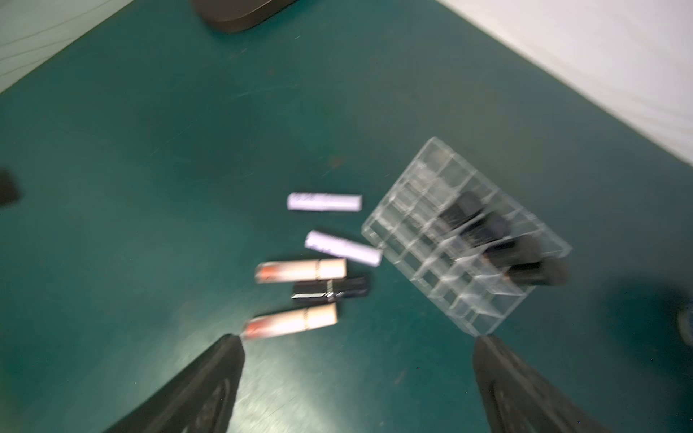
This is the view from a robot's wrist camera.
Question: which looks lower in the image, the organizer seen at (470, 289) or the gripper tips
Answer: the gripper tips

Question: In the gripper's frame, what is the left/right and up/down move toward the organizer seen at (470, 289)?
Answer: right by 0.125 m, down by 0.101 m

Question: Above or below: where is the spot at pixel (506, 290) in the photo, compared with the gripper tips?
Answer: above

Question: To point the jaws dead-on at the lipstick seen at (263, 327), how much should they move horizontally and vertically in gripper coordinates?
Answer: left by 0.093 m, down by 0.120 m

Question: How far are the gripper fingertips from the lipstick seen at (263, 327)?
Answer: 0.187 m

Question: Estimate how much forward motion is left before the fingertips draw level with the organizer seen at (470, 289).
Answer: 0.140 m

